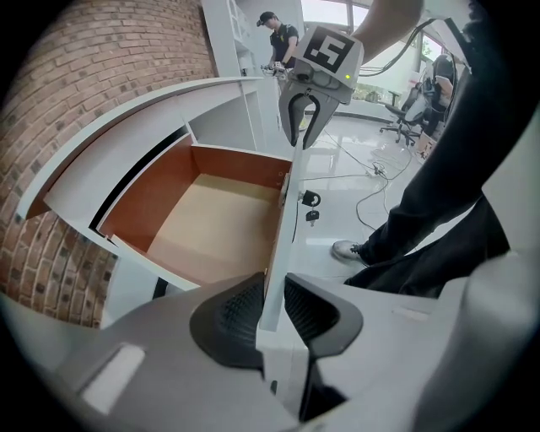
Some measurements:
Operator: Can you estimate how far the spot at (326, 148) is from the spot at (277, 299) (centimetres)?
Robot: Approximately 155.1 centimetres.
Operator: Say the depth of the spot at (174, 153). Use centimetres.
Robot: Approximately 23.9 centimetres.
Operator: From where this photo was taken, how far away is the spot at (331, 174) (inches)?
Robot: Approximately 39.6 inches.
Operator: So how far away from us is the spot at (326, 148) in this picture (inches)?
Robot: Approximately 50.5 inches.
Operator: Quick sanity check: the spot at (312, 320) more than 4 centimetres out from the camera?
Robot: Yes.
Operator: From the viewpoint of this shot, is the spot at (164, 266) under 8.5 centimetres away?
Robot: No.
